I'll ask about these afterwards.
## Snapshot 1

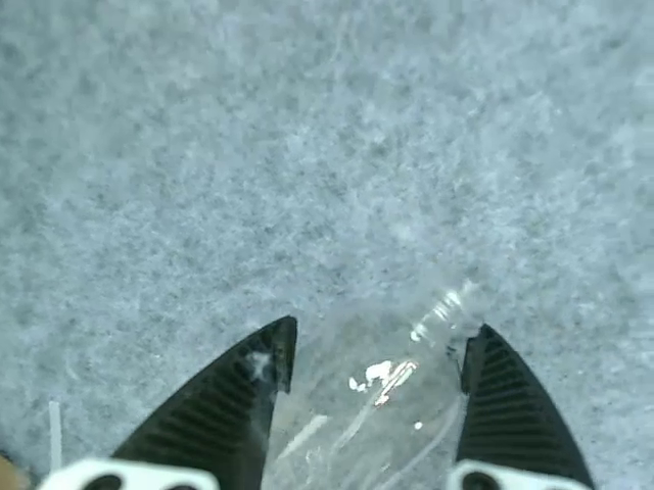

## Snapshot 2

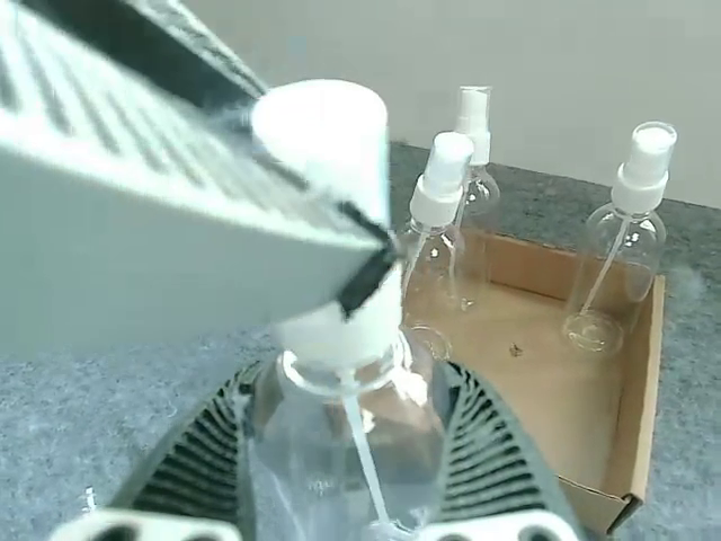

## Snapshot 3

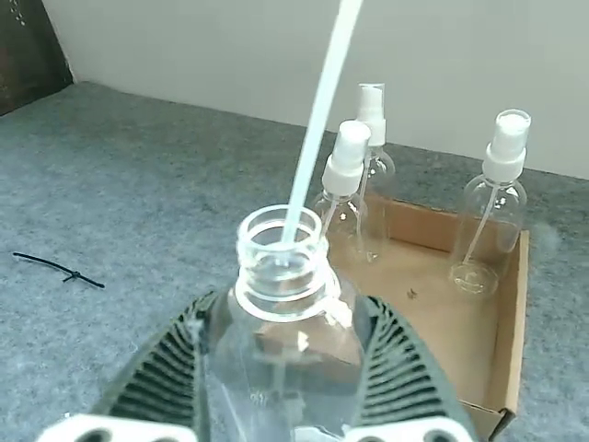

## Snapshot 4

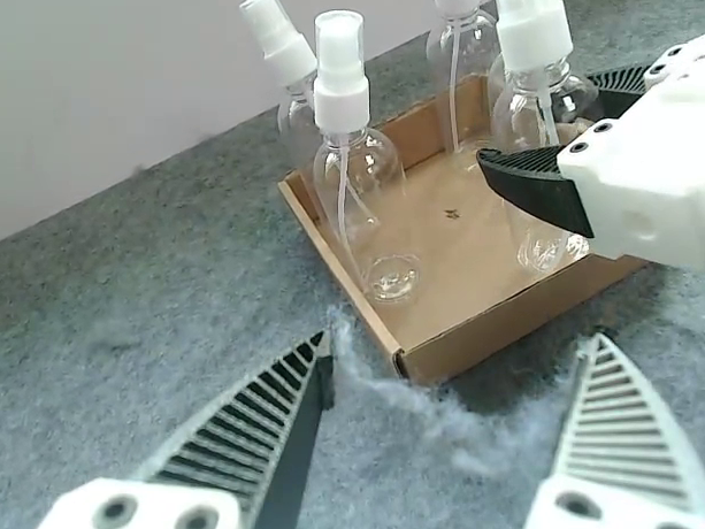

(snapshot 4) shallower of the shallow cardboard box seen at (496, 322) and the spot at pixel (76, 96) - the shallow cardboard box seen at (496, 322)
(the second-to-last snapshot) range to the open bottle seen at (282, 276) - 0.095 m
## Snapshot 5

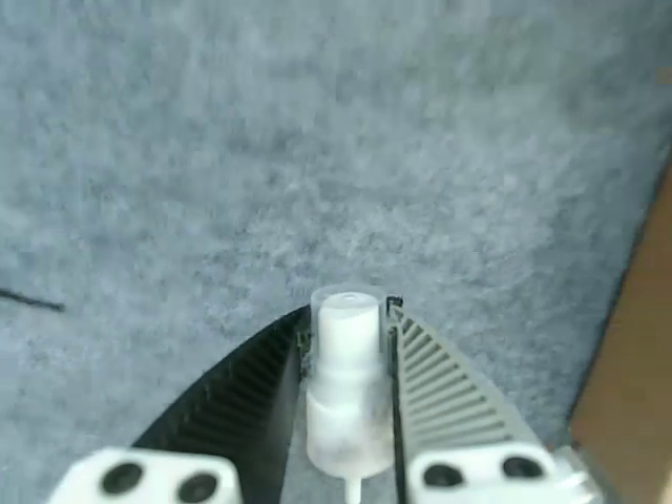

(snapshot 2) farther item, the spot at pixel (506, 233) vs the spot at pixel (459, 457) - the spot at pixel (506, 233)
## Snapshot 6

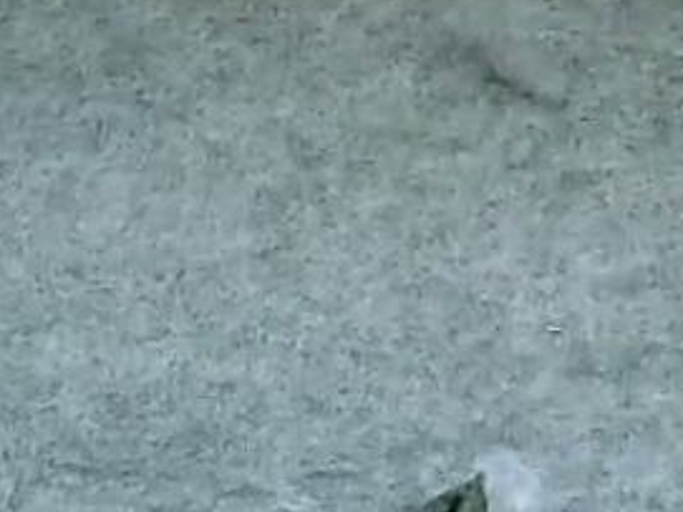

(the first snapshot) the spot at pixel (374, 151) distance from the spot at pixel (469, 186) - 0.026 m
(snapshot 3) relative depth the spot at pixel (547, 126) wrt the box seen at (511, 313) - 0.149 m
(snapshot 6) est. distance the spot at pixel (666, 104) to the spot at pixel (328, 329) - 0.093 m
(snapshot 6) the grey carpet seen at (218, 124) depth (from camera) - 0.287 m
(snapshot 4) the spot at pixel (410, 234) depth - 0.311 m
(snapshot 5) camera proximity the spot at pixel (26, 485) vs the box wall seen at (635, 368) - the box wall seen at (635, 368)
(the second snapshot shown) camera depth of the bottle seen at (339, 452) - 0.104 m
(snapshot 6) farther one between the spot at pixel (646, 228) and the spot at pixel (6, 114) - the spot at pixel (6, 114)
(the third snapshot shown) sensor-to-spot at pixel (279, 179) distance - 0.454 m
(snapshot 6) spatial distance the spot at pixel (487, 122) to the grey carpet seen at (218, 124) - 0.066 m
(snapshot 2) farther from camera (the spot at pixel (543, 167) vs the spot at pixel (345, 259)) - the spot at pixel (543, 167)
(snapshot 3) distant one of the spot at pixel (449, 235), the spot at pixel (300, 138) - the spot at pixel (300, 138)
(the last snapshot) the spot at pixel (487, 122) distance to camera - 0.269 m
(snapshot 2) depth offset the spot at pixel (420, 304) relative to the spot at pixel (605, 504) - 0.126 m
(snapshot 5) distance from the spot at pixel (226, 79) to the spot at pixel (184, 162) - 0.024 m
